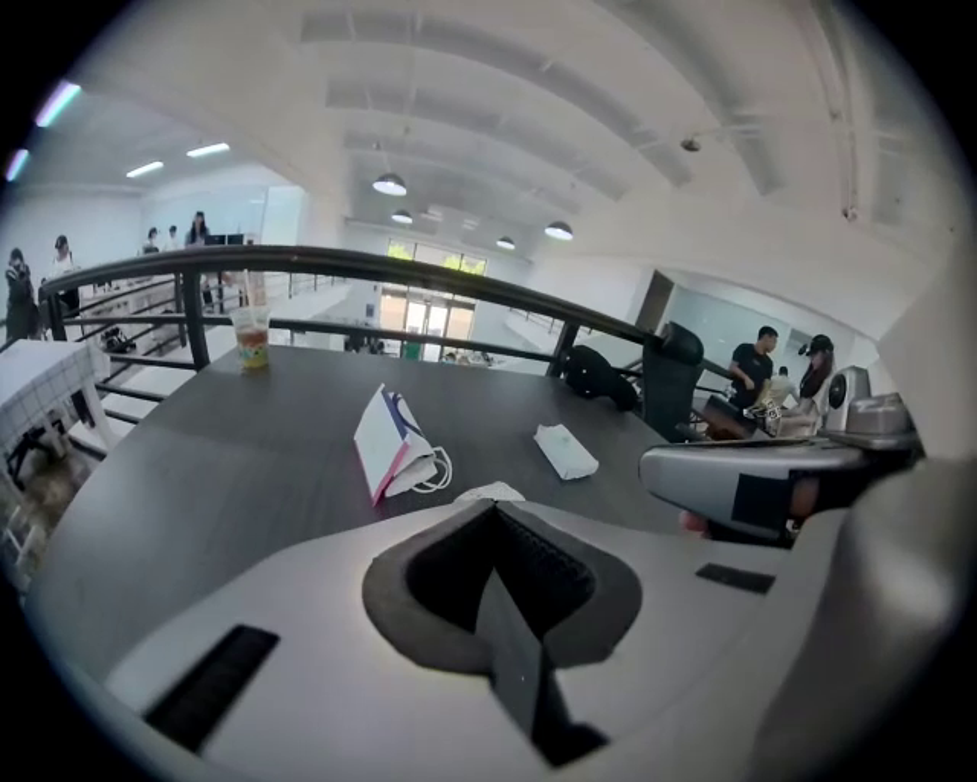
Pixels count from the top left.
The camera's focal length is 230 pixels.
**Question:** What's the range from the camera to the black bag at (603, 376)?
Options: 41.3 cm | 64.7 cm
**Answer:** 64.7 cm

**Question:** I'm about to grab the black bag at (603, 376). How wide is it?
Options: 4.3 cm | 21.0 cm | 12.3 cm | 7.3 cm
**Answer:** 12.3 cm

**Question:** Along the viewing direction, how far away is the dark railing at (382, 269)?
Options: 209.2 cm | 109.4 cm | 57.2 cm
**Answer:** 57.2 cm

